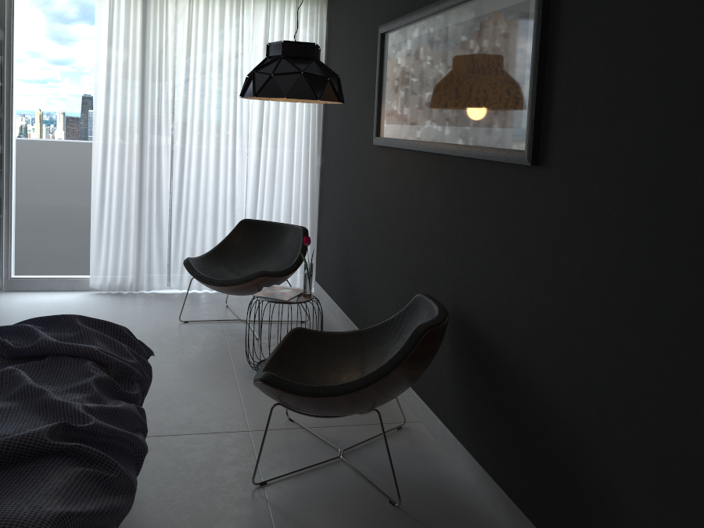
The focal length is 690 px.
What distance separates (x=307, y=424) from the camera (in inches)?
135

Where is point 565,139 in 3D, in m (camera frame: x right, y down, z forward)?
(0.70, -0.41, 2.25)

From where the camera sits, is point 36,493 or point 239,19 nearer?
point 36,493

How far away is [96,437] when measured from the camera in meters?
2.07

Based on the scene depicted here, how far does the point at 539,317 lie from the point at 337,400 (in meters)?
0.81

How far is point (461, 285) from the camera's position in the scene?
121 inches

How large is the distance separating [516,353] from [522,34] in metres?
1.18

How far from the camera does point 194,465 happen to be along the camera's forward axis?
297 cm

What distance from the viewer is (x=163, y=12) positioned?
5233 mm

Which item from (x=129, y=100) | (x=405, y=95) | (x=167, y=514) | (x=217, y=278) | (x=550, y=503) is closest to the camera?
(x=550, y=503)

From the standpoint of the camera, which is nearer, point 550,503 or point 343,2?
point 550,503

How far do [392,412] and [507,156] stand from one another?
161 cm

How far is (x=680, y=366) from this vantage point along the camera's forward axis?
1.79 m

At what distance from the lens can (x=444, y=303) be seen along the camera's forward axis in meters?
3.26

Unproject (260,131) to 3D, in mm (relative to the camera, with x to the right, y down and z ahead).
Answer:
(-749, -1084, 5589)

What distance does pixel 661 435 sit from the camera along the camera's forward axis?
1.87 m

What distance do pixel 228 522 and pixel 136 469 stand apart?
0.50 metres

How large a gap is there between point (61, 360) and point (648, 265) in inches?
75.1

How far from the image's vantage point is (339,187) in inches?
204

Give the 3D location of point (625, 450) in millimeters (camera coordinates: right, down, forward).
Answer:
(764, 518, 2015)

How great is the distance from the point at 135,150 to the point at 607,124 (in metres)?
4.27

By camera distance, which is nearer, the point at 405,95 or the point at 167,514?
the point at 167,514

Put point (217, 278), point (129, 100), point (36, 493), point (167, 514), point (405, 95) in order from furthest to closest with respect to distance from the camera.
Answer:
point (129, 100) → point (217, 278) → point (405, 95) → point (167, 514) → point (36, 493)
